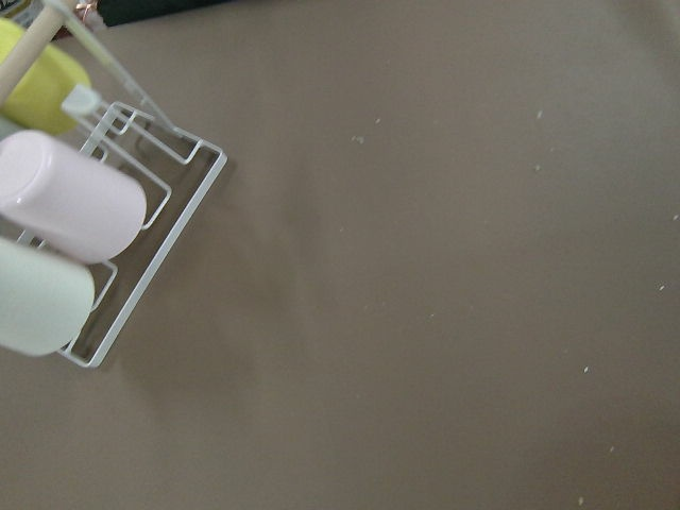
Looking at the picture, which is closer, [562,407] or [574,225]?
[562,407]

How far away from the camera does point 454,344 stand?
403 millimetres

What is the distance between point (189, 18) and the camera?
0.518m

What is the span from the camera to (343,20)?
49.8 cm

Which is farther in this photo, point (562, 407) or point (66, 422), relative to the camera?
point (66, 422)

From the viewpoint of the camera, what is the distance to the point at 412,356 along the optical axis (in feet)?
1.324

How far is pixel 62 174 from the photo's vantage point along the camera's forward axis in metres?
0.306

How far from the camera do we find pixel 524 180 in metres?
0.434

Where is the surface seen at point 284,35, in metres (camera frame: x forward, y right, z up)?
(0.500, -0.057, 0.225)

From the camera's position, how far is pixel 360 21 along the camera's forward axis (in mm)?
496

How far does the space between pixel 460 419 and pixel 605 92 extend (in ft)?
1.048

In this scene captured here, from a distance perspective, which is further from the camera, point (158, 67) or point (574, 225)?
point (158, 67)

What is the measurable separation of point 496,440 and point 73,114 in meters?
0.378

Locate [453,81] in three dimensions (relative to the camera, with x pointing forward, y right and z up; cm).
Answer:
(46.7, 10.6, 16.7)

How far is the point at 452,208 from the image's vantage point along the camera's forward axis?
0.434 metres

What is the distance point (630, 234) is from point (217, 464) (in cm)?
38.9

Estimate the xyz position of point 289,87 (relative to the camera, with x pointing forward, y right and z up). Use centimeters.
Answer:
(48.3, -5.0, 16.6)

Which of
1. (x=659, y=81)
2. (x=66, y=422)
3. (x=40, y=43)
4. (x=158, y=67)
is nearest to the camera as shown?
(x=40, y=43)

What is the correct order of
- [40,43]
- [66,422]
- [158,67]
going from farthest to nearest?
[158,67], [66,422], [40,43]

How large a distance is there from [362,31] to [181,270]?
0.961 ft

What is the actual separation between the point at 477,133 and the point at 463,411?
0.244 metres

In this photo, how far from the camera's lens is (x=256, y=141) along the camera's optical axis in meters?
0.470

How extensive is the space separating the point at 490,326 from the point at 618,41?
0.300 metres
